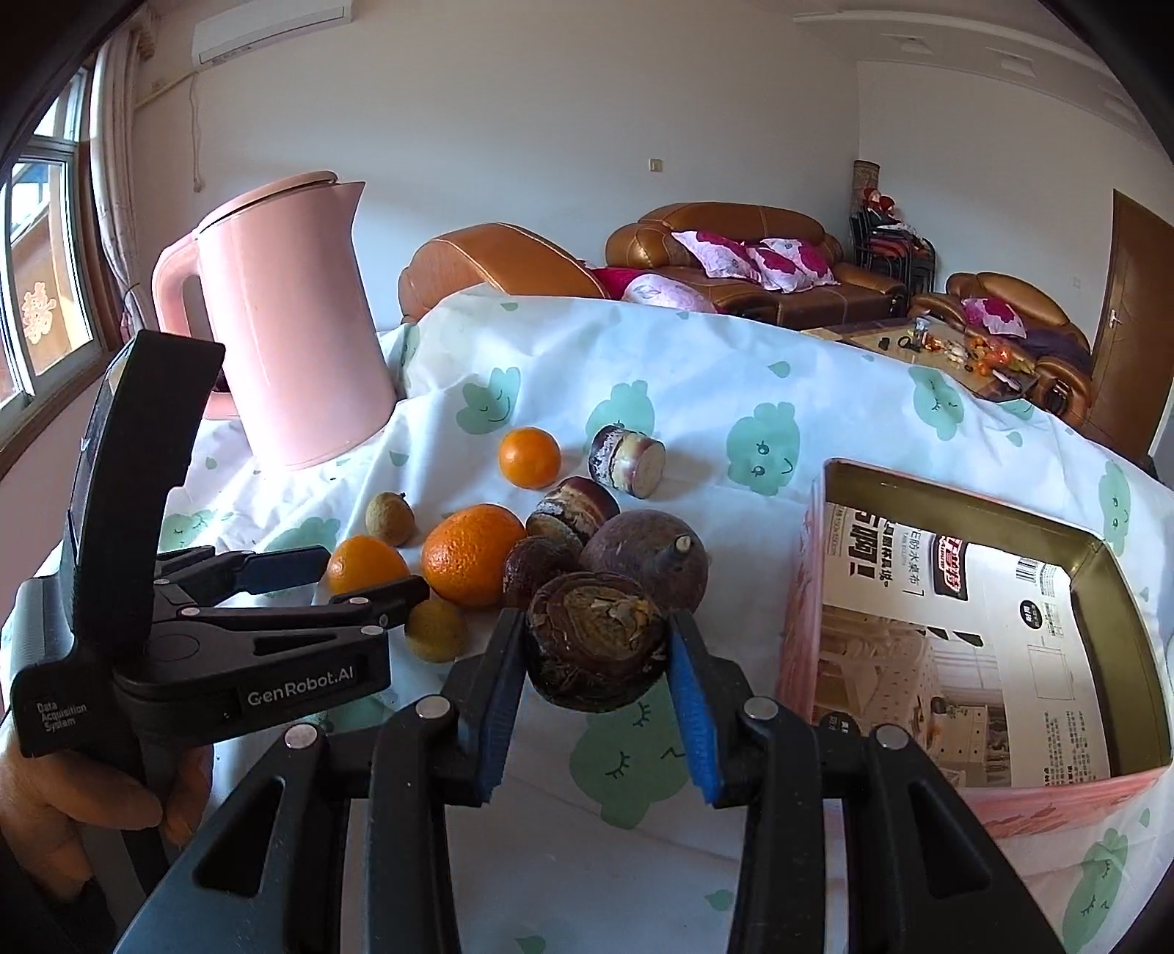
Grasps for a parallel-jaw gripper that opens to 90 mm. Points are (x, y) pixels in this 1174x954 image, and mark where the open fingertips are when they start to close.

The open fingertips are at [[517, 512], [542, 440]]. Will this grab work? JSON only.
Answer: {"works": true}

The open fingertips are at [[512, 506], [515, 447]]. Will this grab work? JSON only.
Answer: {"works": true}

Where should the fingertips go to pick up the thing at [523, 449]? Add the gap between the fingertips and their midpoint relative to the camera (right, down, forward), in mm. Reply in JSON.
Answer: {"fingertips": [[486, 476], [576, 474]], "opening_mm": 51, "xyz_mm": [-35, -17, 251]}

